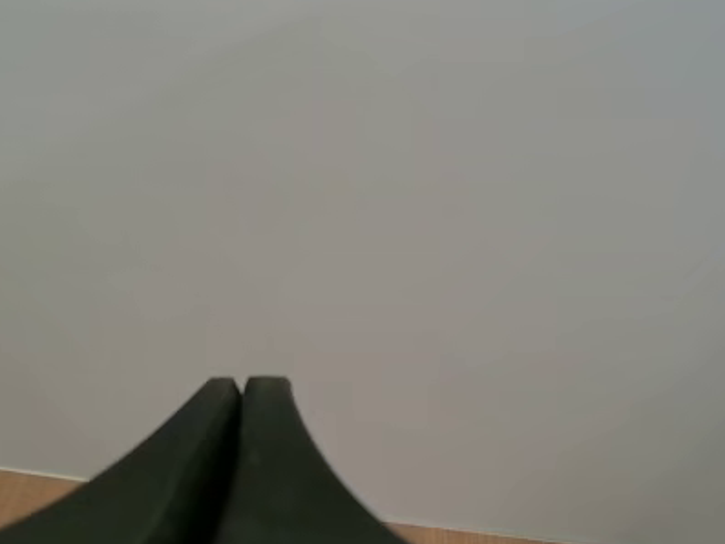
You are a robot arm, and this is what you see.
From where this photo was taken, how far away is the spot at (66,252)?
1) 0.349 m 2) 0.179 m
1
Is the spot at (483,168) more remote from the camera than the spot at (338,460)?
1) Yes 2) No
2
How far is the spot at (318,86) from me, looking through this camera?
1) 0.147 m 2) 0.303 m
2
closer one? the spot at (189,376) / the spot at (419,108)
1) the spot at (419,108) 2) the spot at (189,376)
1
For this image, determine the depth of the spot at (395,79).
1) 0.535 m 2) 0.951 m 3) 0.301 m 4) 1.689 m
3
Distance, the spot at (189,376) to the spot at (419,108)?
1) 0.048 m 2) 0.097 m 3) 0.399 m 4) 0.197 m
4
Compute the norm of the vector from the spot at (338,460) to the spot at (483,168).
1) 0.110 m 2) 0.060 m 3) 0.033 m 4) 0.202 m
4
